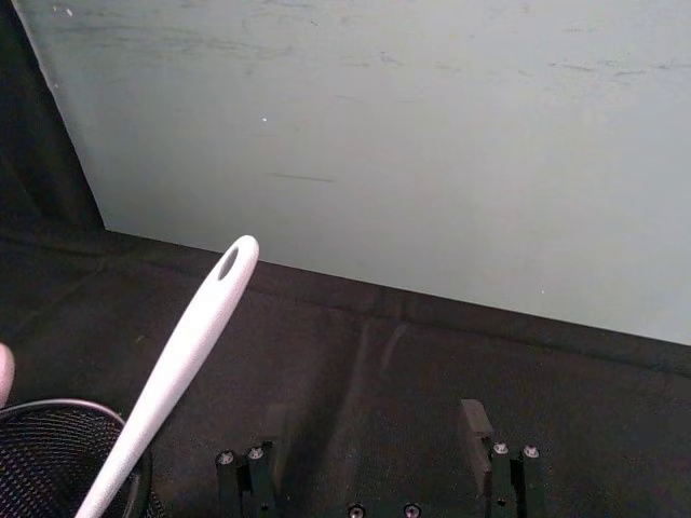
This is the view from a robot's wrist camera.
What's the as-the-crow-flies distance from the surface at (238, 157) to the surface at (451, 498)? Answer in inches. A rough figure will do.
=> They're about 24 in apart.
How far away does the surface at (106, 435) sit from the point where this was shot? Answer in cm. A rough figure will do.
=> Looks like 17 cm.
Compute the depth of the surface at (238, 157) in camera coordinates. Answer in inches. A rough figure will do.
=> 28 in from the camera.
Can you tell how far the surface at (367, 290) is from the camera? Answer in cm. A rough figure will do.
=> About 37 cm.
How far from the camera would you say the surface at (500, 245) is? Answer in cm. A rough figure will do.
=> 65 cm, roughly.
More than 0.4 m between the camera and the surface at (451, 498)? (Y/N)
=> N
